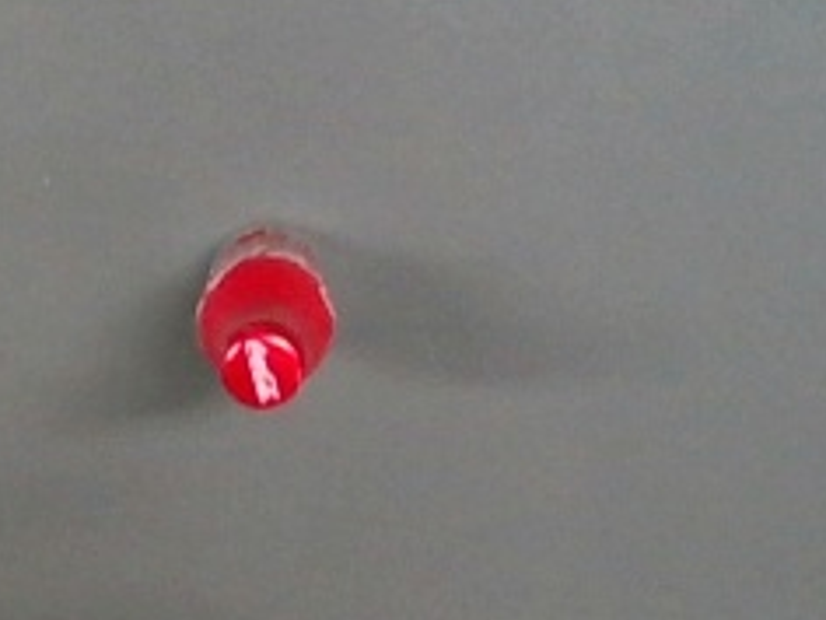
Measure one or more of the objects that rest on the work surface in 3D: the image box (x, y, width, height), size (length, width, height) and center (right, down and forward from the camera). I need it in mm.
1. red bottle: [196, 228, 140, 182]; [46, 41, 186]; [-57, -6, 518] mm

